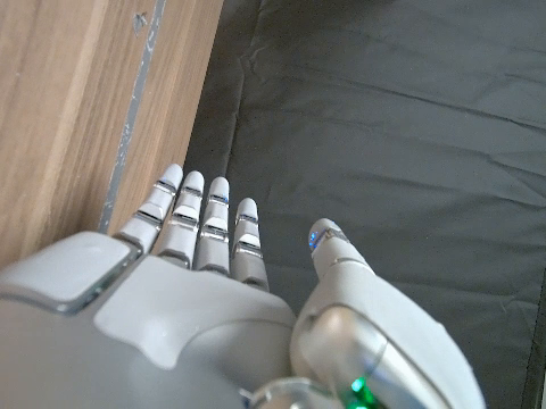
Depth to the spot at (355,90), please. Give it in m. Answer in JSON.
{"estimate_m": 0.574}
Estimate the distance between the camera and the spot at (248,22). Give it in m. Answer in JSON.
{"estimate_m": 0.561}
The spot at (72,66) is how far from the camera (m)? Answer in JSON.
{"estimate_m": 0.135}
